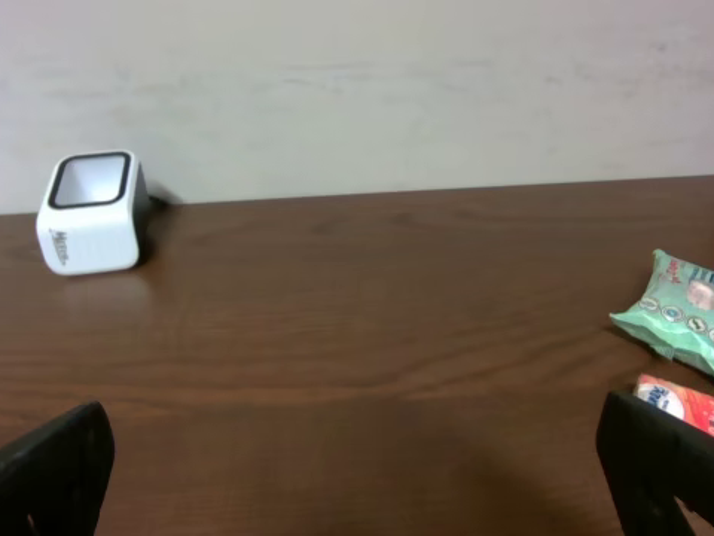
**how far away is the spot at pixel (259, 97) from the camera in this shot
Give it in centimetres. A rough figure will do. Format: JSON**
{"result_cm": 55}

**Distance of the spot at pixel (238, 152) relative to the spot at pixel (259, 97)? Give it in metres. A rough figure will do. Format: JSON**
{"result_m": 0.07}

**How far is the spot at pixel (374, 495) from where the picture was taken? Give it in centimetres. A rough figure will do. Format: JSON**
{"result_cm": 27}

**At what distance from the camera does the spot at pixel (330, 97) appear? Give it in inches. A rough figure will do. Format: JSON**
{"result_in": 22}

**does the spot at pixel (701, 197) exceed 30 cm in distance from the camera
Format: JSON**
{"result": true}

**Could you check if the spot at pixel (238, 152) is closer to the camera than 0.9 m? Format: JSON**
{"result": true}

